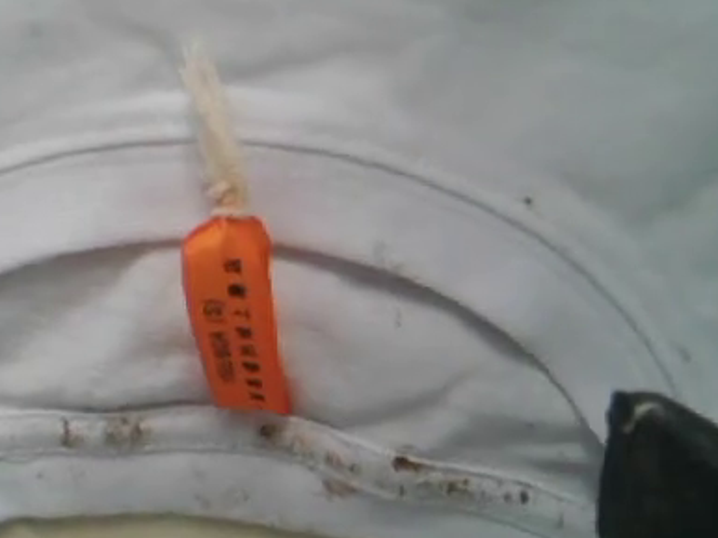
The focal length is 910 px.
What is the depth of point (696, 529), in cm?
9.8
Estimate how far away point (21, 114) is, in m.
0.17
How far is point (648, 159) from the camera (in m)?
0.16
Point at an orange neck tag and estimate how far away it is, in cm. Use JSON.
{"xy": [226, 250], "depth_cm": 14.6}
